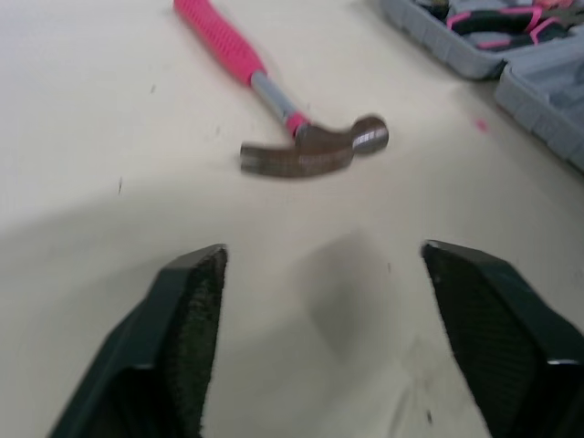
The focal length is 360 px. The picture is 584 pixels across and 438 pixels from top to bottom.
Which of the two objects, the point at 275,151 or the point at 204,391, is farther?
the point at 275,151

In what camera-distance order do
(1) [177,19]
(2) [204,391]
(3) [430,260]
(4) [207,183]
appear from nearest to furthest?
1. (2) [204,391]
2. (3) [430,260]
3. (4) [207,183]
4. (1) [177,19]

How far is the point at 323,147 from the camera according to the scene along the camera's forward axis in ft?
0.533

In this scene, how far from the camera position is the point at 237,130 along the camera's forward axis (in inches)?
7.00

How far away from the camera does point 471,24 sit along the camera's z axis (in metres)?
0.255

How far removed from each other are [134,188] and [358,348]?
108 millimetres

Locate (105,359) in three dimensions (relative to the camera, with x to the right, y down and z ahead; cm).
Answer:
(-3.2, 2.4, 6.0)

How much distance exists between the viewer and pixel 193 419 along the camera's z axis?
0.069 m

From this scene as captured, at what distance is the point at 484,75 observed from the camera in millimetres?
230

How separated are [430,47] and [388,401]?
23.0 centimetres

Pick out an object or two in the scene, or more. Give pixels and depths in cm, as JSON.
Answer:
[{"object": "hammer", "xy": [273, 101], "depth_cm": 18.5}]

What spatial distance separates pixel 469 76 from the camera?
0.761ft

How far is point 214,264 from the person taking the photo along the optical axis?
9.2 cm

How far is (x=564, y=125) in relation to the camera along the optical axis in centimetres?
18.8

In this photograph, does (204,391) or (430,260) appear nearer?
(204,391)

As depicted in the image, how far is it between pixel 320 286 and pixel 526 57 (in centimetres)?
20.9

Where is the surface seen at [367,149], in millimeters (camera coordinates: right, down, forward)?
(34, -35, 173)
